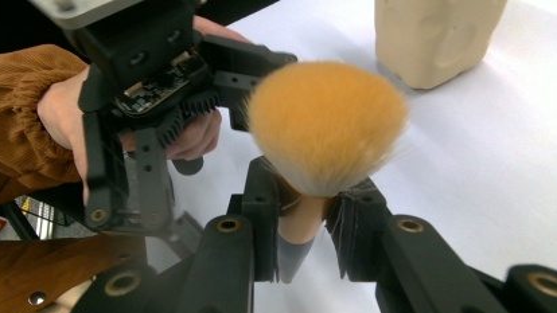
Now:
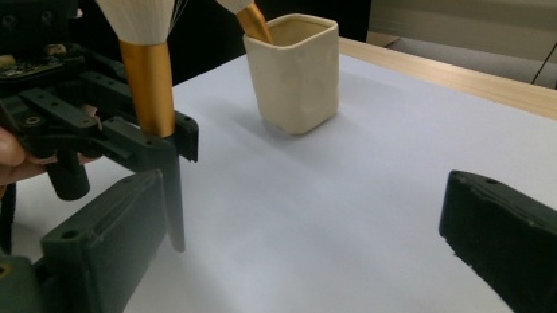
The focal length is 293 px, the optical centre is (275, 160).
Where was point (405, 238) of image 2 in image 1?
[546, 257]
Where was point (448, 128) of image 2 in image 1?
out of view
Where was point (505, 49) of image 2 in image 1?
out of view
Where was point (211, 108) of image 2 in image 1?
[317, 38]
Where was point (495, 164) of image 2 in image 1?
out of view
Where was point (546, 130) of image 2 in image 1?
out of view
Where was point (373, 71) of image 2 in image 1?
out of view
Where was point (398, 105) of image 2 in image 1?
out of view
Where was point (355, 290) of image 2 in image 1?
hidden
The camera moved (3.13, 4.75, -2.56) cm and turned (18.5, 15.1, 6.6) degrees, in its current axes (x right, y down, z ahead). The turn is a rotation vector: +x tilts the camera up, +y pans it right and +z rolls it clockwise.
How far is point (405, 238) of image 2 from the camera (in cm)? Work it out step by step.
Same point in image 1: (546, 257)
Lens distortion: small
Corrected for the turn = (546, 257) rotated by (-18.5, -15.1, -6.6) degrees = (467, 318)
Shift in y = 318 - 238 = 80 px
Pixels from centre = 318 - 160 = 158 px
Depth = (focal length * move down - pixels from centre * move ahead) / shift = (293 * 4.75 - 158 * (-2.56)) / 80 = (1391.75 - (-404.48)) / 80 = 1796.23 / 80 = 22.5 cm
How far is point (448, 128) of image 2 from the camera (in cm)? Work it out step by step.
Same point in image 1: out of view, so can't triangulate
Estimated depth ≈ 31.1 cm
